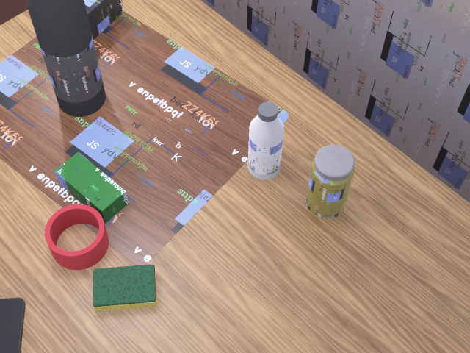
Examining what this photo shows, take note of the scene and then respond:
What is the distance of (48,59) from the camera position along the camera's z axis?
114.4 centimetres

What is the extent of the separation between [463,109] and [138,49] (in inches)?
25.25

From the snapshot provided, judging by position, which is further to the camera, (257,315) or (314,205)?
(314,205)

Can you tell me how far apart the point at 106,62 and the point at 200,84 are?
191mm

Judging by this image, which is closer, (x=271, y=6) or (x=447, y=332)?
(x=447, y=332)

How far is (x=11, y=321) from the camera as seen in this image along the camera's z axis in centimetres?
103.3

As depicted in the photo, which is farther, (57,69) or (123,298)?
(57,69)

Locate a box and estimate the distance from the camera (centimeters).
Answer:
(92,186), 112.9 centimeters

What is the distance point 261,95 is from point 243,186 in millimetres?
203

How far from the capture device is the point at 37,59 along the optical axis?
133.6cm

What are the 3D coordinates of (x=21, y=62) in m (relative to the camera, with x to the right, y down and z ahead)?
(-0.411, -0.218, 1.331)

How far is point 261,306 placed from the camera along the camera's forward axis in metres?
1.06

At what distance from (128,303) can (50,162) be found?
0.32m

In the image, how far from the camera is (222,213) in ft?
3.77

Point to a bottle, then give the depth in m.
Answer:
[265, 143], 1.099 m

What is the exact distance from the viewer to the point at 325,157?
1.06 meters

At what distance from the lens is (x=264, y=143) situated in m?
1.10

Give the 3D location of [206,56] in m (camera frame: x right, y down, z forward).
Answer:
(-0.055, -0.234, 1.344)

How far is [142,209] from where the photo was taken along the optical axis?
115.2 cm
